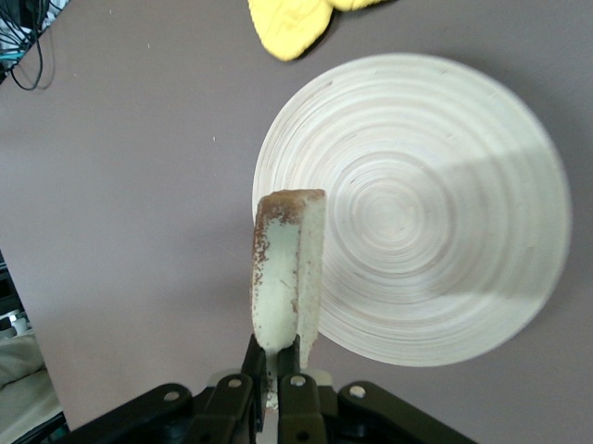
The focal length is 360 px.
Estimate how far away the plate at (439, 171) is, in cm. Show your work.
Physical size ≈ 28.5 cm
Opposite edges: (342, 64), (496, 346)
Size in the image = √((496 − 342)² + (346 − 64)²) = 321 px
Depth = focal length × physical size / size in the image = 360 × 28.5 / 321 = 32.0 cm
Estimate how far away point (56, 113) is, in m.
0.69
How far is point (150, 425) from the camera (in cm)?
9.8
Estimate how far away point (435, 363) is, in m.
0.35
